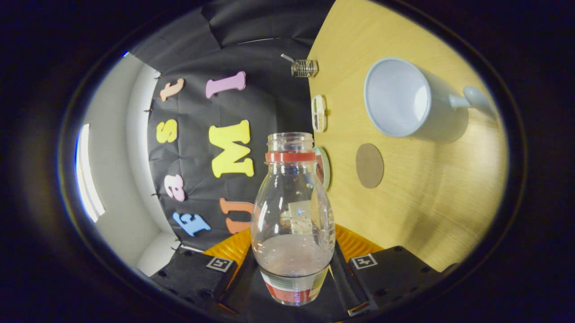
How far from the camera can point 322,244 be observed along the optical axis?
0.080 m

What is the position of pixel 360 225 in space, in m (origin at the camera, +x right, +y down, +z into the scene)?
(0.153, 0.152, 0.283)

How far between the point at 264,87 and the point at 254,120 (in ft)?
0.782

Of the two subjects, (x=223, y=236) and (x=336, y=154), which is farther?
(x=223, y=236)

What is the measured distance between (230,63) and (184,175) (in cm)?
96.1

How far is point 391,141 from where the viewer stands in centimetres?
18.5

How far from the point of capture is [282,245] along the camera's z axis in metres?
0.078

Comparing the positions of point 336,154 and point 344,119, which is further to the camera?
point 336,154

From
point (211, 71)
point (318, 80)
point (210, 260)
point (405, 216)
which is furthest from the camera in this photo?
point (211, 71)

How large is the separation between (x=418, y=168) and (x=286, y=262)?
0.183 meters

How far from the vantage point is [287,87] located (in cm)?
72.4

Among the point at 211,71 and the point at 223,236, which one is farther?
the point at 223,236

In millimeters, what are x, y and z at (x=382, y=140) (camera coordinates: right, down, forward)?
(150, -51, 208)

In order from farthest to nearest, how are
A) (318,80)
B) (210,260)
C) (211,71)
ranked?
(211,71) > (318,80) > (210,260)

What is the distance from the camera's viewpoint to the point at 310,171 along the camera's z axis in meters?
0.090

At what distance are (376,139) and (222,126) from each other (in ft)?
2.701

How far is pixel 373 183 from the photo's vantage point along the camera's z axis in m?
0.241

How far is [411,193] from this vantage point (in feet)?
0.473

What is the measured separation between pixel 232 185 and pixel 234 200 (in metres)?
0.114

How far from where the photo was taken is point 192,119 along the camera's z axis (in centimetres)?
77.8

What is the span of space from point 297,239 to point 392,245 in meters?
0.200

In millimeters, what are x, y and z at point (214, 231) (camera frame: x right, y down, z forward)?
(-604, 569, 923)

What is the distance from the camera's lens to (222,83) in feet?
2.356
